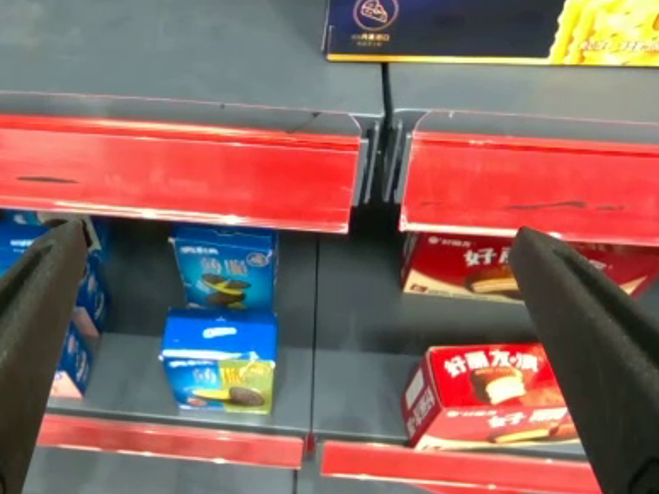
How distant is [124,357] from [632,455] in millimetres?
560

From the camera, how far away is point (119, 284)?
2.038 ft

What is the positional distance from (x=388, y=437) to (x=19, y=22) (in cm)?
48.4

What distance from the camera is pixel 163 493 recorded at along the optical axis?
723 mm

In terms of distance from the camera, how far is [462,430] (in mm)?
513

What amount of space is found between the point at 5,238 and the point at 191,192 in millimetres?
400

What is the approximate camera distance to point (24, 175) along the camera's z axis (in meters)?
0.216

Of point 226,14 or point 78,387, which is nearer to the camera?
point 226,14

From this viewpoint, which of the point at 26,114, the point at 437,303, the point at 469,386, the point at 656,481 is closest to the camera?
the point at 656,481

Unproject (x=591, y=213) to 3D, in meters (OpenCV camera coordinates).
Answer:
(0.101, -0.013, 0.230)

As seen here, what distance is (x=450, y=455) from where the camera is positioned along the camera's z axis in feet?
1.851

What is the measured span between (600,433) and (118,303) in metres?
0.586

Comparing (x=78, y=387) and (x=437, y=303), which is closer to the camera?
(x=78, y=387)

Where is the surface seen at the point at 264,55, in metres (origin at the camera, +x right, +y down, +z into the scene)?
(-0.028, -0.080, 0.230)

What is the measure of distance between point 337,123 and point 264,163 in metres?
0.032

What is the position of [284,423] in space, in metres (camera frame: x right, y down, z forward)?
(-0.047, 0.181, 0.563)

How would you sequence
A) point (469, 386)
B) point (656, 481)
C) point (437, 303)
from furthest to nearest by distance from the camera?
1. point (437, 303)
2. point (469, 386)
3. point (656, 481)

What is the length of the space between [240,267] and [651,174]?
1.281 feet

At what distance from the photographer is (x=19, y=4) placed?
9.49 inches

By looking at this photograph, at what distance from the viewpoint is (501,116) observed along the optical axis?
21.5cm

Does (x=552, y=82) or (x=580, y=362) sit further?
(x=552, y=82)

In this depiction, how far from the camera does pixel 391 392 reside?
591mm

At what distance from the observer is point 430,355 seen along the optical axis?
50.0 centimetres
